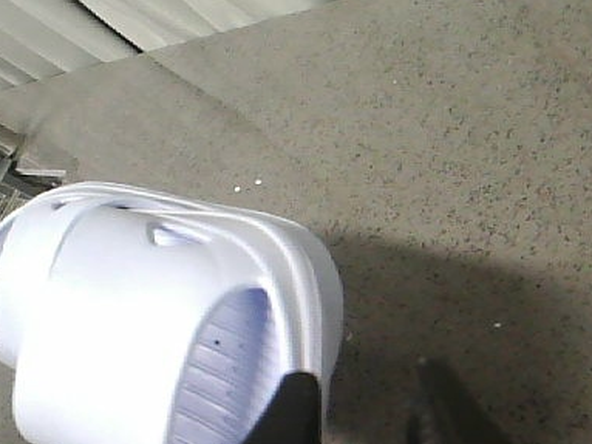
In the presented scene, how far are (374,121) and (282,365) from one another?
287 millimetres

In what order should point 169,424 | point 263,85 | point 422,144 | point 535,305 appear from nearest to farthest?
point 169,424, point 535,305, point 422,144, point 263,85

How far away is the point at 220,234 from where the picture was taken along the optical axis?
0.953 feet

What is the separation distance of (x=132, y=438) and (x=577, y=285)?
19.5 cm

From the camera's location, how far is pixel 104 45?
102.9 centimetres

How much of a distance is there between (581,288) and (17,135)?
3.441 ft

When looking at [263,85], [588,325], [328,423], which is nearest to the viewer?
[588,325]

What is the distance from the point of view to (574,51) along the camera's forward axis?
0.405 meters

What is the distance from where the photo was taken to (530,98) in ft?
1.352

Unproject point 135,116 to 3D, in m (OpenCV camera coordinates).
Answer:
(-0.182, -0.120, 0.887)

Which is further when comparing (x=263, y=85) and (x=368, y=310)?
(x=263, y=85)

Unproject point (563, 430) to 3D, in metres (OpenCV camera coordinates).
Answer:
(0.108, 0.084, 0.298)

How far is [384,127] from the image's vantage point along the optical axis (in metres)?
0.505

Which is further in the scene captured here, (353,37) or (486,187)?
(353,37)

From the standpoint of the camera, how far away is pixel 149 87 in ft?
2.975

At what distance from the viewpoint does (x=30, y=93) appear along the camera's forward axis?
1.349 metres

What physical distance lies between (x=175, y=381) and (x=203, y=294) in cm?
3.1

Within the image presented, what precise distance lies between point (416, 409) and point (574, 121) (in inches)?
12.47

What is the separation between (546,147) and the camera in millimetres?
385

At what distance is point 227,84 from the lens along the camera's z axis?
0.743 m

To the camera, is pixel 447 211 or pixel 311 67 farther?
pixel 311 67

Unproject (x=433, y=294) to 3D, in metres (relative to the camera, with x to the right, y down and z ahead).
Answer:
(0.072, 0.038, 0.390)

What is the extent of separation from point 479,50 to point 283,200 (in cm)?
17.6
